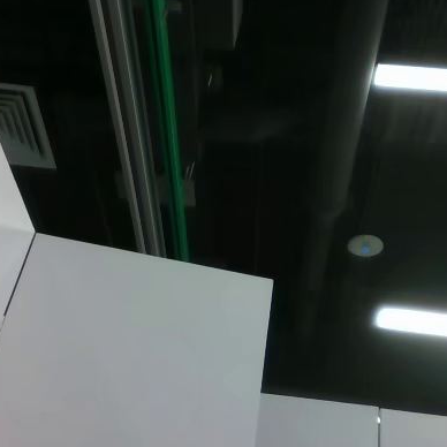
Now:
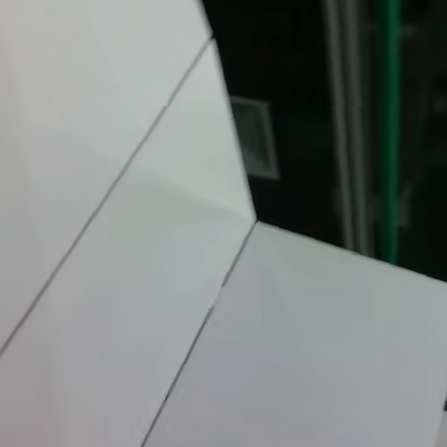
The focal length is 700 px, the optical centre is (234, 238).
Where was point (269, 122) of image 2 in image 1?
[37, 108]
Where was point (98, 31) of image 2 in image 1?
out of view
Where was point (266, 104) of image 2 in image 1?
[31, 88]
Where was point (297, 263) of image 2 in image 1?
[92, 274]
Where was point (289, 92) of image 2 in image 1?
[56, 75]
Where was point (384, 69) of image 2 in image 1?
[153, 48]
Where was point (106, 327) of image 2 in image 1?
out of view
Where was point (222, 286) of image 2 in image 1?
[7, 312]
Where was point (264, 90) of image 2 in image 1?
[27, 73]
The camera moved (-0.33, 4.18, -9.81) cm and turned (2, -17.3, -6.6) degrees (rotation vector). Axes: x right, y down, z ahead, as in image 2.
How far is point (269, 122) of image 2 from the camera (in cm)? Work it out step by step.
Match in image 1: (37, 108)
Lens distortion: small
Without the rotation = (37, 108) rotated by (-2, 17.3, 6.6) degrees = (267, 128)
Disparity in y = 128 - 122 = 6 px, too small to triangulate
Depth by eye ~ 291.5 cm
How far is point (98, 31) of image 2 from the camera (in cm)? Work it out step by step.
Match in image 1: out of view, so can't triangulate
Depth by eye ~ 72.2 cm
